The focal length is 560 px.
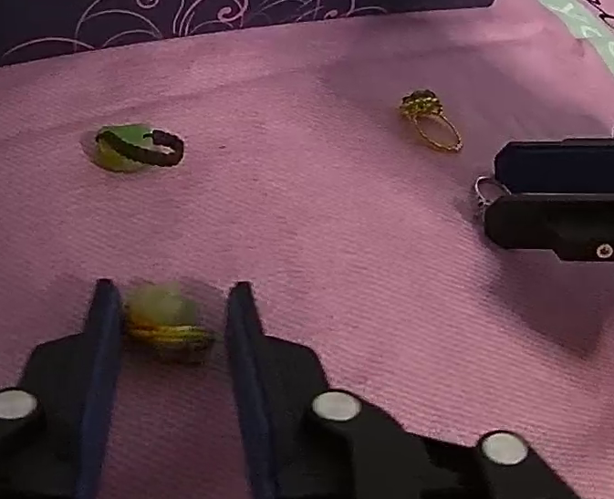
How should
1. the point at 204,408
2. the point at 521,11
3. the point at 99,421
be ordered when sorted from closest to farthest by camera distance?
the point at 99,421, the point at 204,408, the point at 521,11

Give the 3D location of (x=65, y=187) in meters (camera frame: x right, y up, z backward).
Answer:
(-0.063, 0.016, -0.137)

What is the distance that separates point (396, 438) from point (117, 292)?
0.225 feet

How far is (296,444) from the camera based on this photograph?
7.9cm

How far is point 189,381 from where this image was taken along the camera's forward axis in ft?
0.40

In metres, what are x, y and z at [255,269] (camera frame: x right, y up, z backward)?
(-0.013, -0.005, -0.143)

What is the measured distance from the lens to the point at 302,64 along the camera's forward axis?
189 mm

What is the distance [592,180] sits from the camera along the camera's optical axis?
0.17 m

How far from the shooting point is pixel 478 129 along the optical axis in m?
0.20

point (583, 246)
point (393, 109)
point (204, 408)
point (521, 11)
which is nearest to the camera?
point (204, 408)

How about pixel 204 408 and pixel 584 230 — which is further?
pixel 584 230

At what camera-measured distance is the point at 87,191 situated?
0.14 metres

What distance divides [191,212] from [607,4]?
0.33m

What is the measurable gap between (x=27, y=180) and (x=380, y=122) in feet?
0.37

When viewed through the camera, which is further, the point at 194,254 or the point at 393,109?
the point at 393,109

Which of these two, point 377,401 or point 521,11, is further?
point 521,11

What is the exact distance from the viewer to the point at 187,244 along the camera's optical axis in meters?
0.14

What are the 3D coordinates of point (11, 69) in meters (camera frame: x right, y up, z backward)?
(-0.091, 0.055, -0.150)

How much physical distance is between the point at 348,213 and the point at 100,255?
70 millimetres

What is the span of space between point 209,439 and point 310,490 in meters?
0.05

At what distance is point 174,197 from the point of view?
0.15 metres

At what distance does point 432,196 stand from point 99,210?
100 millimetres

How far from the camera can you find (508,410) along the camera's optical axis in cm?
14.3
